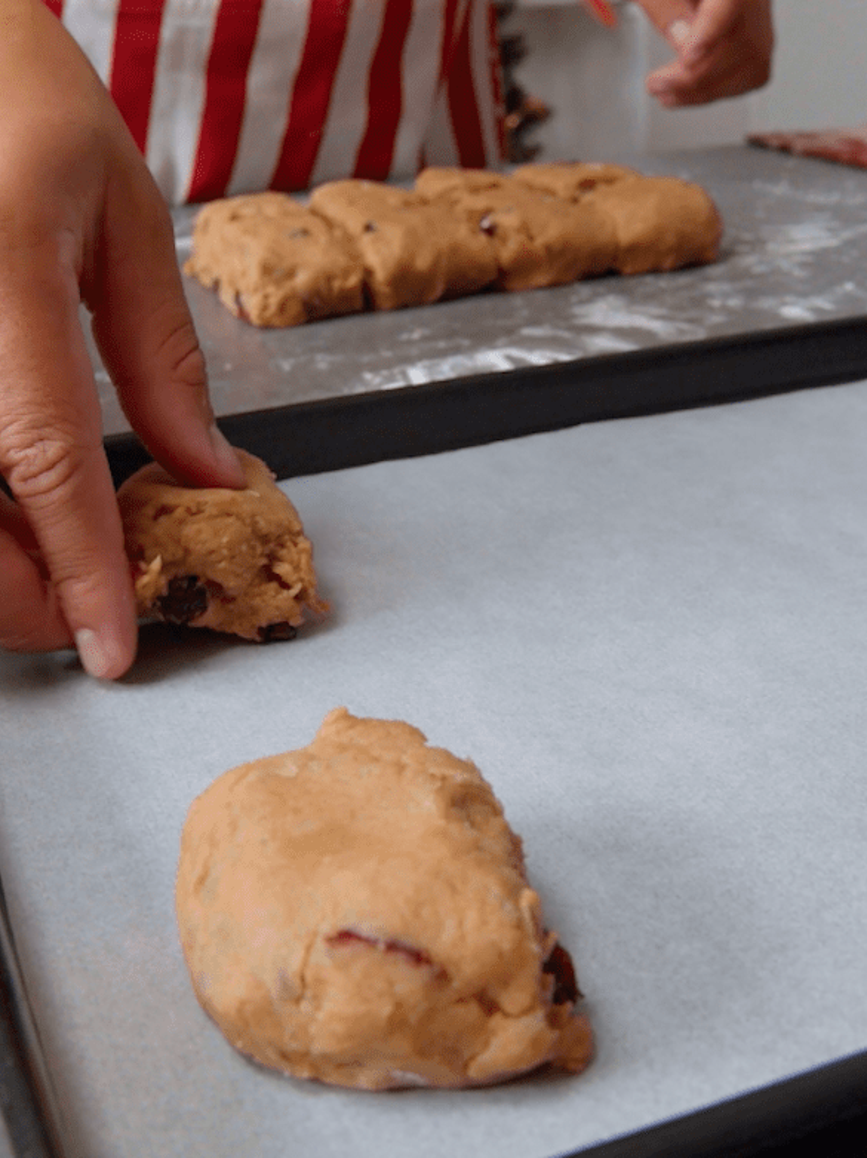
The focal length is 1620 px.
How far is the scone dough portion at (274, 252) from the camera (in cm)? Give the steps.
Opposite edges: (183, 265), (362, 265)
True span ≈ 6.6 cm
Span in the image = 362 - 183 = 179 px
Distance from the camera = focal length × true span / span in the image = 1620 × 6.6 / 179 = 59.7 cm
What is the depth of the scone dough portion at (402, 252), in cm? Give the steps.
Opposite edges: (311, 193), (496, 275)
True span ≈ 7.6 cm
Span in the image = √((496 - 311)² + (275 - 193)²) = 202 px
Distance from the camera = focal length × true span / span in the image = 1620 × 7.6 / 202 = 61.0 cm
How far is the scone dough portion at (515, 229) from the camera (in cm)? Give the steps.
Opposite edges: (414, 186), (612, 269)
True span ≈ 8.2 cm
Span in the image = √((612 - 414)² + (269 - 186)²) = 215 px
Distance from the camera = focal length × true span / span in the image = 1620 × 8.2 / 215 = 61.8 cm
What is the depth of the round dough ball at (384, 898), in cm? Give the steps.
Opposite edges: (182, 951), (568, 953)
True span ≈ 6.4 cm
Span in the image = √((568 - 182)² + (953 - 951)²) = 386 px
Distance from the camera = focal length × true span / span in the image = 1620 × 6.4 / 386 = 26.9 cm
